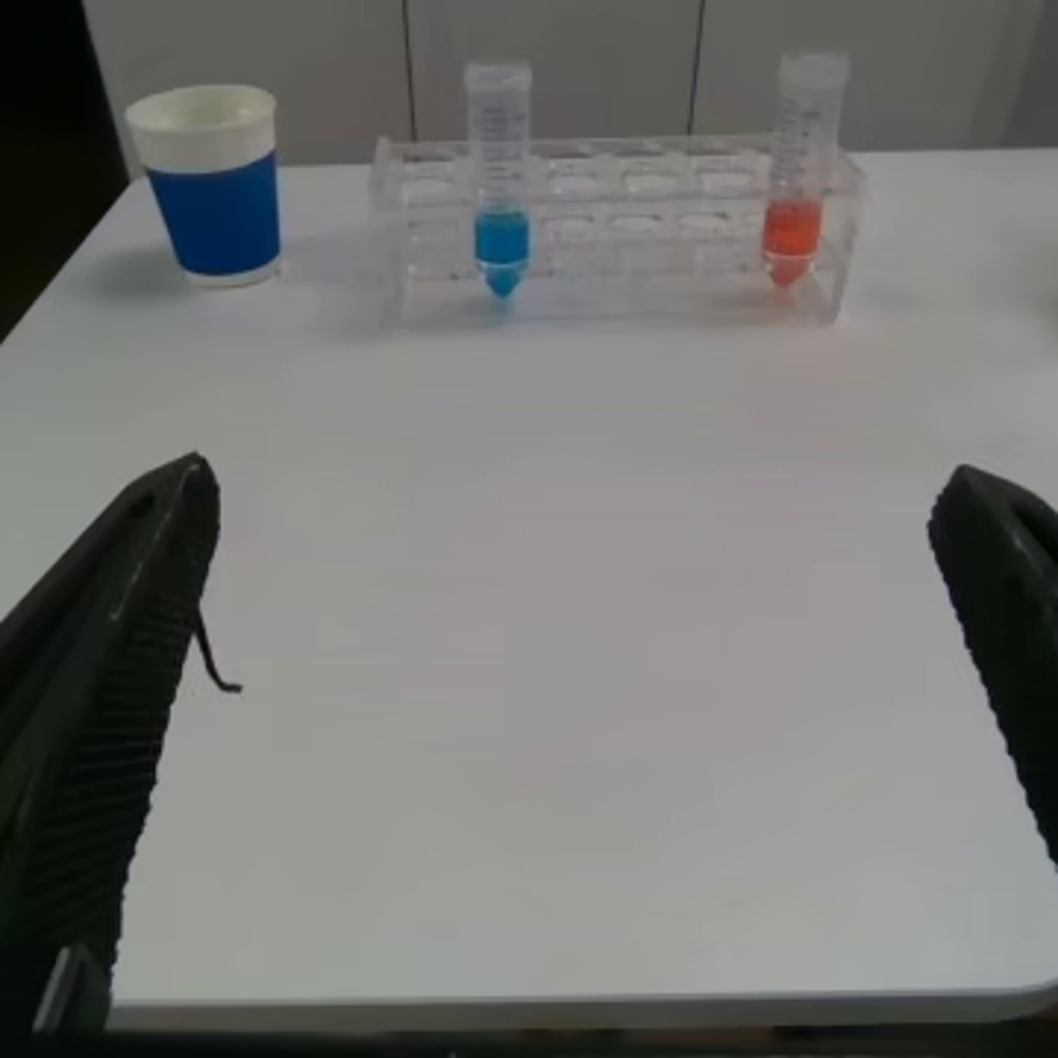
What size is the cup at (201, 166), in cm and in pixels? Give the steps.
True span ≈ 10.7 cm
Endpoints: (199, 86), (204, 283)
Span in the image = sqrt((204 - 199)^2 + (283 - 86)^2) = 197 px
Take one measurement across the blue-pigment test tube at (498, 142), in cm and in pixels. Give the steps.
True span ≈ 10.9 cm
Endpoints: (498, 60), (498, 295)
Span in the image = 295 - 60 = 235 px
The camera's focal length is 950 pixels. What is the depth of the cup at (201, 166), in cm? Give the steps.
Distance = focal length * true span / span in the image = 950 * 10.7 / 197 = 51.6 cm
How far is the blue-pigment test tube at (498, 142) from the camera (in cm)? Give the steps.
Distance = focal length * true span / span in the image = 950 * 10.9 / 235 = 44.1 cm
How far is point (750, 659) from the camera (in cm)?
32.1
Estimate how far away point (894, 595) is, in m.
0.341
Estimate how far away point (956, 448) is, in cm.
40.6
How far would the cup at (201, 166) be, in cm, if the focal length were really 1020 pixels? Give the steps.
Distance = focal length * true span / span in the image = 1020 * 10.7 / 197 = 55.4 cm
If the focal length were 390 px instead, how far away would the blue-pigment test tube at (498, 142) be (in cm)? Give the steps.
Distance = focal length * true span / span in the image = 390 * 10.9 / 235 = 18.1 cm
